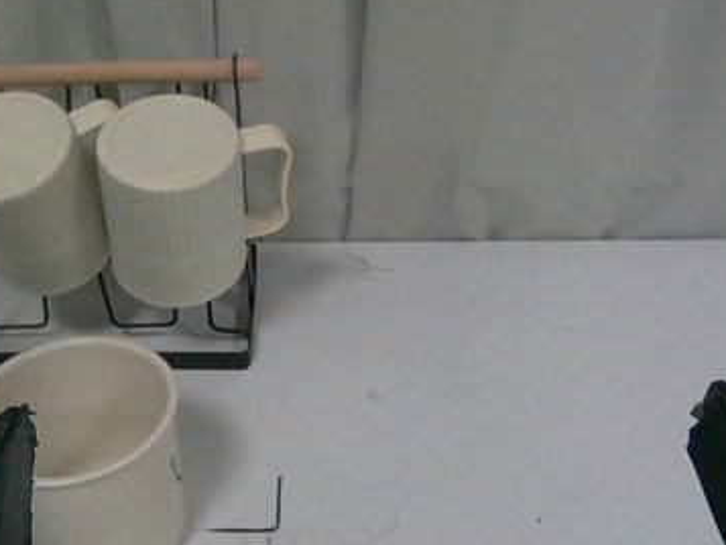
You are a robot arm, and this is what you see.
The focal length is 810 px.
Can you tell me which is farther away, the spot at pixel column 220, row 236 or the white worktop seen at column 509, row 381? The white worktop seen at column 509, row 381 is further.
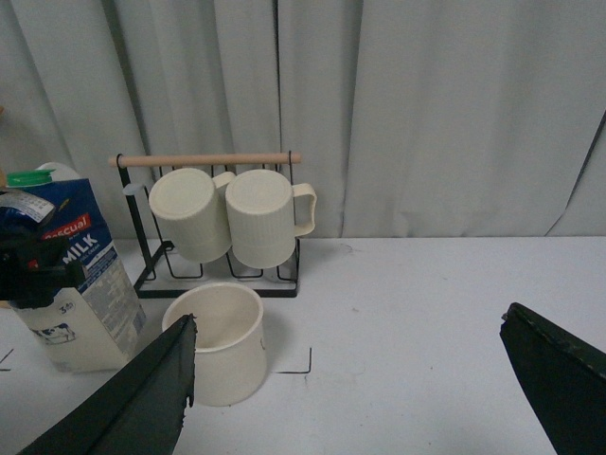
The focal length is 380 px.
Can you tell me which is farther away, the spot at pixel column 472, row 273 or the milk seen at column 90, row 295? The spot at pixel column 472, row 273 is further.
